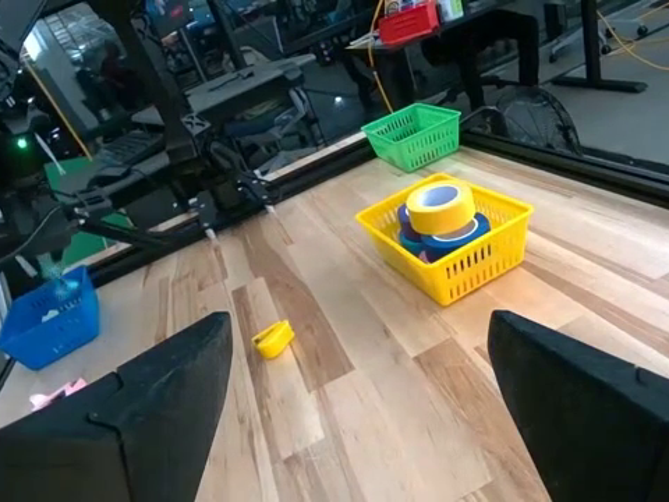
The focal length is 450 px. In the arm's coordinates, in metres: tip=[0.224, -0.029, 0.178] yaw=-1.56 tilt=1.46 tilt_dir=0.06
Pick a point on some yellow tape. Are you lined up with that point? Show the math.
Yellow tape: at (442, 201)
Going straight down, the gripper lands: below the picture
Offset right in the picture ~ 0.060 m
Offset up in the picture ~ 0.313 m
Picture right, in the arm's axes = (cos(yaw), sin(yaw)) = (cos(-1.56), sin(-1.56)) = (0.011, -1.000)
Picture up, in the arm's axes = (-sin(yaw), cos(yaw)) = (1.000, 0.011)
Move = offset right * picture right + offset up * picture up = 0.060 * (0.011, -1.000) + 0.313 * (1.000, 0.011) = (0.314, -0.057) m
Goal = tip + move = (0.224, -0.029) + (0.314, -0.057) = (0.538, -0.086) m
Distance to move = sqrt(0.314**2 + (-0.057)**2) = 0.319 m
Lined up (within 0.02 m)? 0.319 >= 0.02, so no
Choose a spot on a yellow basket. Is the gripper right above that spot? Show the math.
Yellow basket: at (448, 278)
Going straight down, the gripper lands: below the picture
Offset right in the picture ~ 0.040 m
Offset up in the picture ~ 0.242 m
Picture right, in the arm's axes = (cos(yaw), sin(yaw)) = (cos(-1.56), sin(-1.56)) = (0.011, -1.000)
Picture up, in the arm's axes = (-sin(yaw), cos(yaw)) = (1.000, 0.011)
Move = offset right * picture right + offset up * picture up = 0.040 * (0.011, -1.000) + 0.242 * (1.000, 0.011) = (0.242, -0.037) m
Goal = tip + move = (0.224, -0.029) + (0.242, -0.037) = (0.466, -0.066) m
Distance to move = sqrt(0.242**2 + (-0.037)**2) = 0.245 m
Lined up (within 0.02 m)? 0.245 >= 0.02, so no
